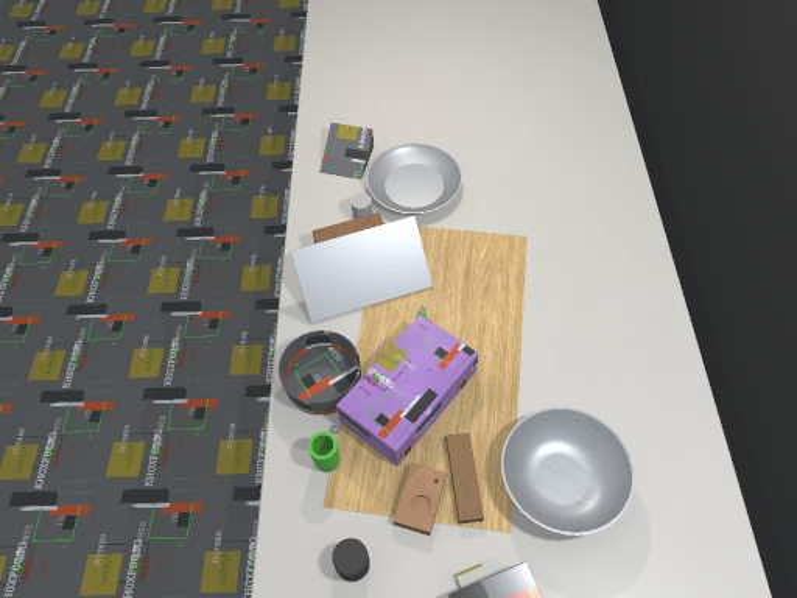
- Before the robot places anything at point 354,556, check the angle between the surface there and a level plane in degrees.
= 0
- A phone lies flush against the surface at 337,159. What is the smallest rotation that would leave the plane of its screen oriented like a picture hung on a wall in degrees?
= 63
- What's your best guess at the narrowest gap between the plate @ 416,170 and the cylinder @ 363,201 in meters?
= 0.014
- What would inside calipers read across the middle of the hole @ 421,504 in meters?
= 0.022
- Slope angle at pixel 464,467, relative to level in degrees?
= 0
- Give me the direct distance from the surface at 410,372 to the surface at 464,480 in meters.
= 0.141
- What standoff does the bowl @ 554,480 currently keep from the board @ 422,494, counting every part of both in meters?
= 0.066
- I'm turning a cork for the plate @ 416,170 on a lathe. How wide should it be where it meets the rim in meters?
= 0.142
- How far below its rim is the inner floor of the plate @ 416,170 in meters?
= 0.018
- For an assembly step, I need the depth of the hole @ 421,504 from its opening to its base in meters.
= 0.005
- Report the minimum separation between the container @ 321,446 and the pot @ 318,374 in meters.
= 0.040
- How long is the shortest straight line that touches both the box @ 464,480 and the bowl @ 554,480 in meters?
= 0.034
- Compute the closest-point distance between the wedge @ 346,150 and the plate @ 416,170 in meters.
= 0.015
